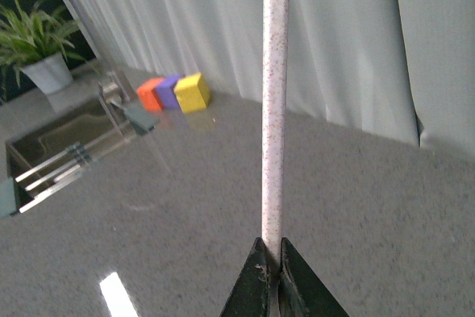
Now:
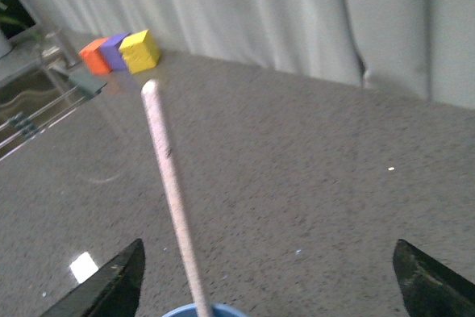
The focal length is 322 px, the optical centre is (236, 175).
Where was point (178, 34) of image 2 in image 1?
[231, 79]
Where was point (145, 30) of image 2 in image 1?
[198, 73]
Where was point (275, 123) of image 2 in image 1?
[327, 176]
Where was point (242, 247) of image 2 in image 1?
hidden
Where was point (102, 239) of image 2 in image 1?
[152, 281]
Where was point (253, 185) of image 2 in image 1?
[305, 242]
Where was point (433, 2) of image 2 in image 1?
out of view
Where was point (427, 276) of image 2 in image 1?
on the gripper
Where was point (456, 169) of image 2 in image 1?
out of view
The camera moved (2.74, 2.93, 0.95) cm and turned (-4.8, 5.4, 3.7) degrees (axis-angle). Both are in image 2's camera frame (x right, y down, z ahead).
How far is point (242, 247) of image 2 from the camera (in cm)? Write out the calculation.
In image 1: hidden, so can't triangulate
Depth ≈ 31.2 cm
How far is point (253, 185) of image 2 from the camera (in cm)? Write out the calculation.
In image 1: (305, 242)
Lens distortion: small
Without the rotation = (305, 242) rotated by (4.8, -5.4, -3.7) degrees = (276, 210)
Shift in y = 210 − 185 = 25 px
Pixels from centre = 210 − 175 = 35 px
Depth = (focal length × move down − pixels from centre × move ahead) ÷ shift = (322 × 2.93 − 35 × 0.95) ÷ 25 = (943.46 − 33.25) ÷ 25 = 910.21 ÷ 25 = 36.4 cm
